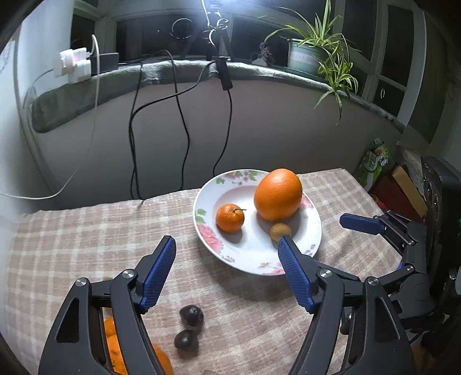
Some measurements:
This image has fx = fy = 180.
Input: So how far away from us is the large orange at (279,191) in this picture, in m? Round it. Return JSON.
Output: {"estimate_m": 0.22}
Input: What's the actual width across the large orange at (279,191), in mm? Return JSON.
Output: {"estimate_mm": 71}
